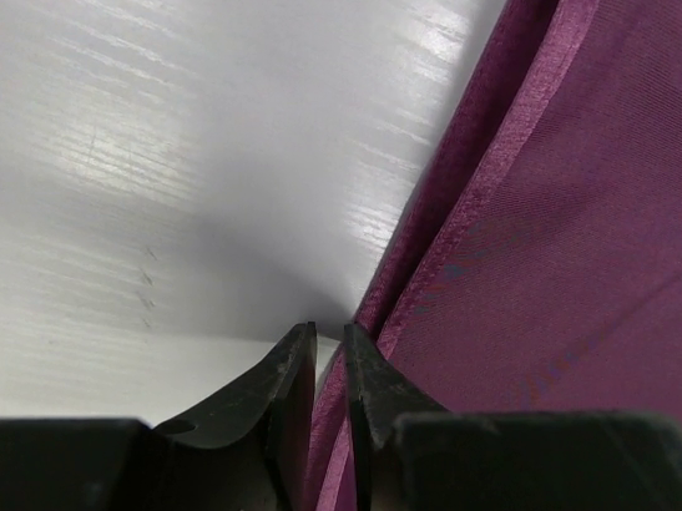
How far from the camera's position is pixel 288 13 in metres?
0.108

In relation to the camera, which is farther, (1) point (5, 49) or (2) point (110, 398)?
(2) point (110, 398)

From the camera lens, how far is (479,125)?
0.409 ft

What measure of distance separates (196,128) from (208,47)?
0.018 metres

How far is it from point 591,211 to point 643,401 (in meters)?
0.101

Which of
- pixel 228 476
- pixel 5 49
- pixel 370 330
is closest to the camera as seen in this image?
pixel 228 476

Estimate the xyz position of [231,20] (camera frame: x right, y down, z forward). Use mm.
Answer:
(-24, -51, 107)

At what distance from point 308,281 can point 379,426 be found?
0.074 m

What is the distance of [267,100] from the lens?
11.6cm

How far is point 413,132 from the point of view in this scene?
0.124 meters

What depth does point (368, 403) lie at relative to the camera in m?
0.084

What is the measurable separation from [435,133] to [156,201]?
0.073m

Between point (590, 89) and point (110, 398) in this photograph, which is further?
point (110, 398)

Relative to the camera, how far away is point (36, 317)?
5.30 inches

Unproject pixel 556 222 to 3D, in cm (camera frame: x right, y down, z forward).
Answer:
(6.4, -1.0, 14.5)

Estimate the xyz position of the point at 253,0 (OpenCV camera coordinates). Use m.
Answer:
(-0.019, -0.054, 0.106)

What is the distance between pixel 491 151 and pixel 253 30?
0.066 meters

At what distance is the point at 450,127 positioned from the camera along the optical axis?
124 mm

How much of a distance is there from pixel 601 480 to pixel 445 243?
0.364 feet

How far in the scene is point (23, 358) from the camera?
141 mm

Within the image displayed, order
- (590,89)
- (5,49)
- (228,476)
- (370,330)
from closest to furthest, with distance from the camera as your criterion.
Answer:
1. (228,476)
2. (5,49)
3. (590,89)
4. (370,330)

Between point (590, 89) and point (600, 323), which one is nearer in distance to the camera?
point (590, 89)

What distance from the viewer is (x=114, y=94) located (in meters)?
0.111
